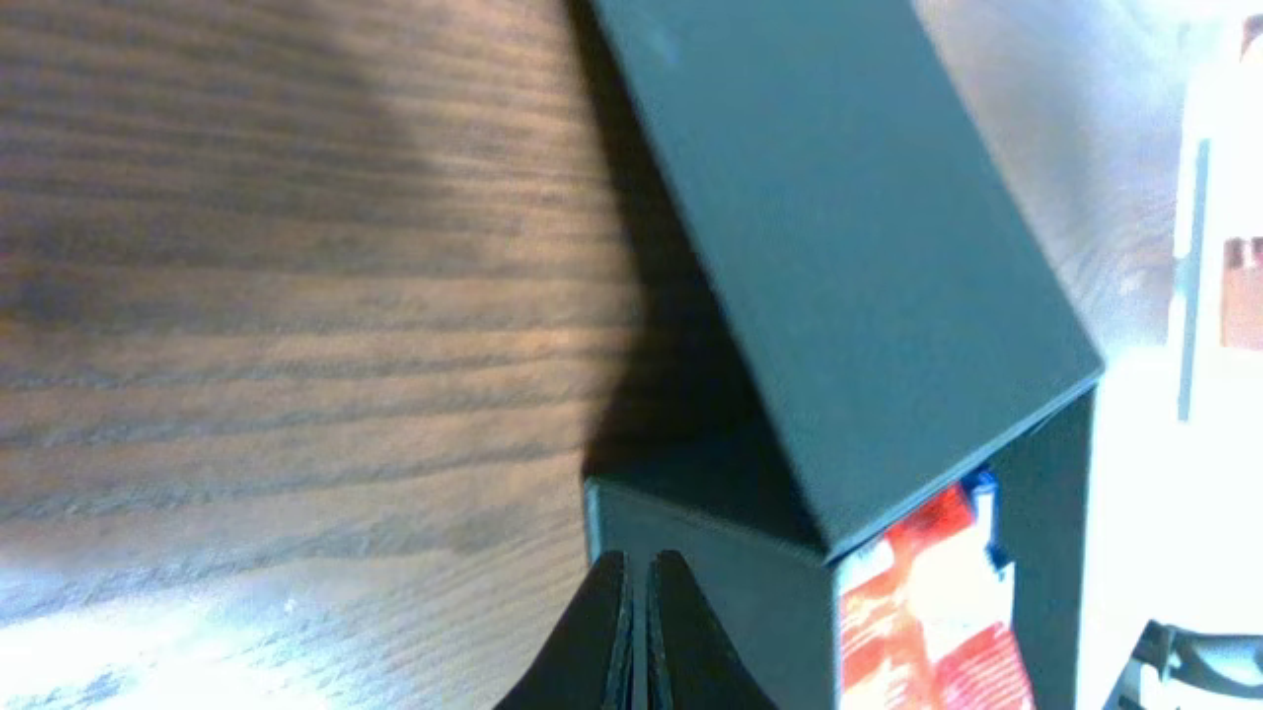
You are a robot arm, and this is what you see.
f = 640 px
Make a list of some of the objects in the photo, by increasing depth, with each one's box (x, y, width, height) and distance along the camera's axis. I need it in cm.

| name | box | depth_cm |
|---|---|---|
| dark green box | [586, 0, 515, 708] | 16.5 |
| red and white packet | [839, 485, 195, 225] | 18.2 |

